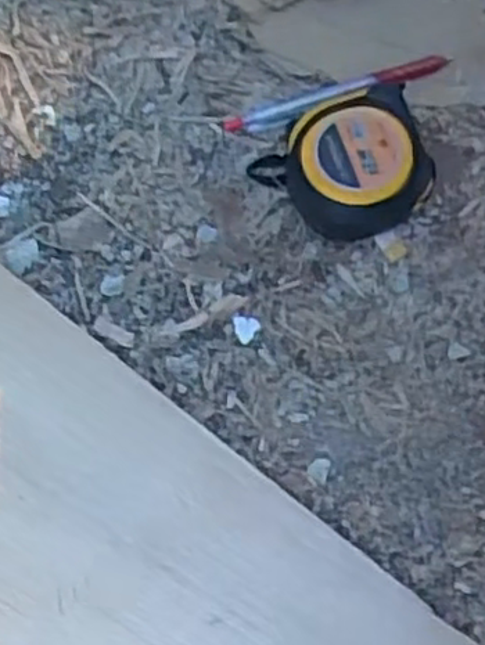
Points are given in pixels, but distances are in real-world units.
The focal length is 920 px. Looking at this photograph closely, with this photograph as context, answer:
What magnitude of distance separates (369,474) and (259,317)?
0.345 feet

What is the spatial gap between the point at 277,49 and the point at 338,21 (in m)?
0.04

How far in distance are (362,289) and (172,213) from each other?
0.12m

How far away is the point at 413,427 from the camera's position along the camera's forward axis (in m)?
0.51

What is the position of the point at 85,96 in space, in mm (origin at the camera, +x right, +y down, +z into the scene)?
(-96, -138, 552)

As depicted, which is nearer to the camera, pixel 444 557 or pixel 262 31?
pixel 444 557

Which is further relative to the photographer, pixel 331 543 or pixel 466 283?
pixel 466 283

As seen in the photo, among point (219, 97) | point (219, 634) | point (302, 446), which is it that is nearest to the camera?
point (219, 634)

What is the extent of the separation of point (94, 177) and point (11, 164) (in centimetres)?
5.0

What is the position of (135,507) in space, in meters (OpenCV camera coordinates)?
(-0.055, 0.095, 0.465)

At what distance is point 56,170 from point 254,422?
0.622 feet

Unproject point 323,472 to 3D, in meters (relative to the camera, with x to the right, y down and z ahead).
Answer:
(0.043, 0.081, 0.498)

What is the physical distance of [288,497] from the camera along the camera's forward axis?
0.48 meters

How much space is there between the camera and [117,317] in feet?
1.69

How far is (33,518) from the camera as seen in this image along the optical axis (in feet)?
1.49

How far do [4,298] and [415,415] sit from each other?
23.4 cm

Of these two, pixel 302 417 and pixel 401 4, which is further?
pixel 401 4

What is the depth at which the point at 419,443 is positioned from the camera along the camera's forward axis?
50.4cm

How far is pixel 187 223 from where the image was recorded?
533mm

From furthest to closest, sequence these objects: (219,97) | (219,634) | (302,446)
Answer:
(219,97)
(302,446)
(219,634)

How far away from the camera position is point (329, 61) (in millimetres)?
565

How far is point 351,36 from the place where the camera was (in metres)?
0.57

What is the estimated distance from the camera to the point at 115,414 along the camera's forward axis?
0.48 meters
